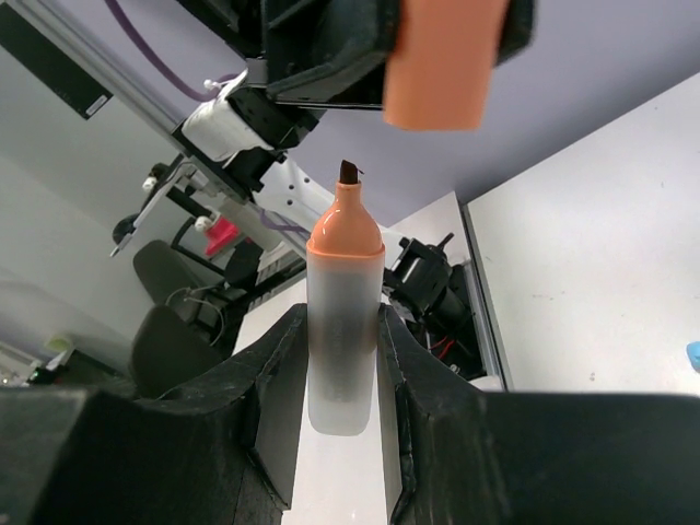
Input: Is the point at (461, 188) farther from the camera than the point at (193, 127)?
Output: yes
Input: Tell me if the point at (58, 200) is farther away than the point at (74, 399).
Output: yes
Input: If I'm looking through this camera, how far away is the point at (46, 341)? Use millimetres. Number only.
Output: 2542
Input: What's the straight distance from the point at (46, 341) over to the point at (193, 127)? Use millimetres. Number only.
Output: 2771
